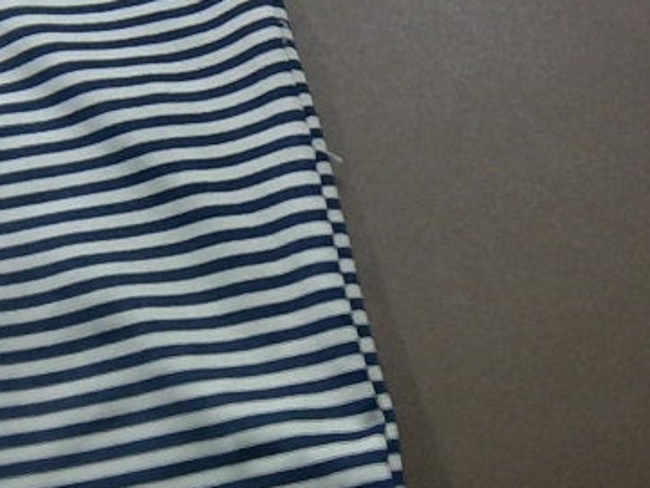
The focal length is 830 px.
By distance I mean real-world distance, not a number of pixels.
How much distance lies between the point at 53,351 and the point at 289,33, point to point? About 96mm
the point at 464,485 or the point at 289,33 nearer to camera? The point at 464,485
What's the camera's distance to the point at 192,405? About 186mm
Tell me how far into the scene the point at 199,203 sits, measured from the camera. About 201mm
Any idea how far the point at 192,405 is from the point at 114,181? About 59mm
